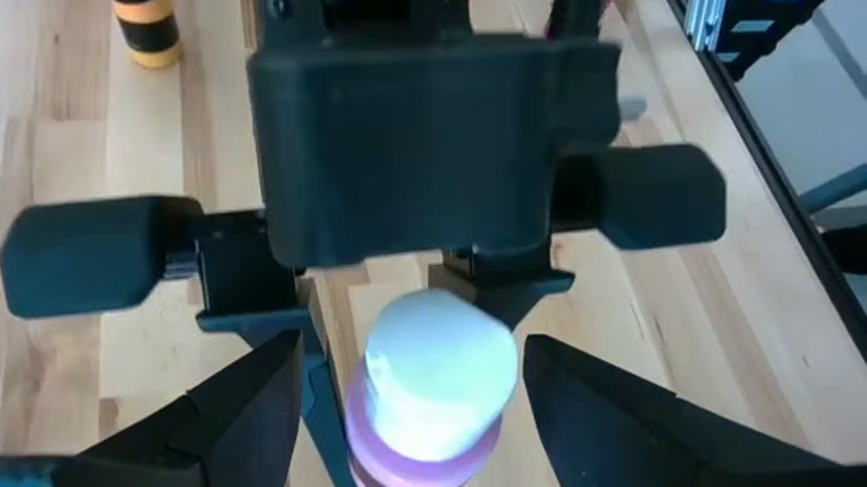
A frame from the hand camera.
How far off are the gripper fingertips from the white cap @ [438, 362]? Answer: 2.2 centimeters
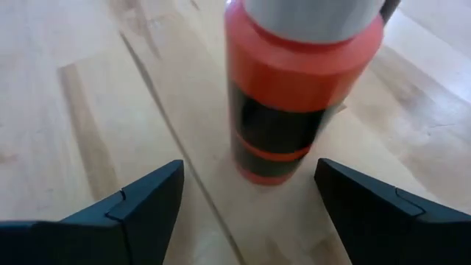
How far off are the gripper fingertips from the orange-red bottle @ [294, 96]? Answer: 6.6 centimeters
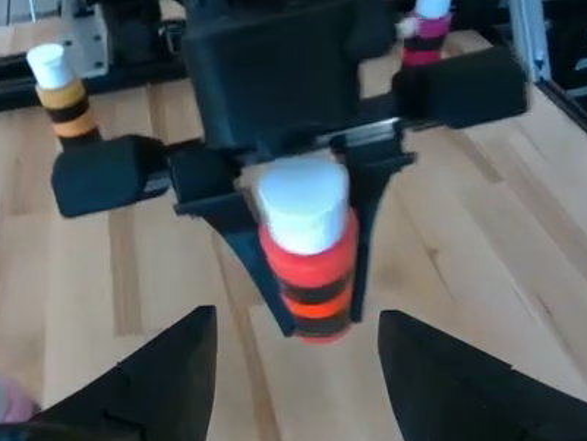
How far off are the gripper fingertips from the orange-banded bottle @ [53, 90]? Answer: 31.4 centimeters
